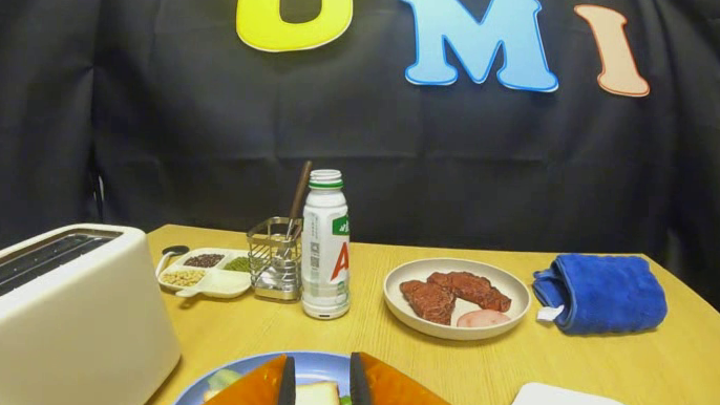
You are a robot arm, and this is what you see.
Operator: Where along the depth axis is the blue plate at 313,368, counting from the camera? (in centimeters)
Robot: 28.1 cm
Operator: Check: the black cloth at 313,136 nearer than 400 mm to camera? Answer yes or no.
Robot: No
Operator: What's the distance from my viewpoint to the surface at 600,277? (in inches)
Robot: 14.2 in
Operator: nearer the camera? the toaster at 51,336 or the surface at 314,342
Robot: The toaster at 51,336
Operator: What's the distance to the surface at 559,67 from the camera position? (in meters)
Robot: 0.614 m
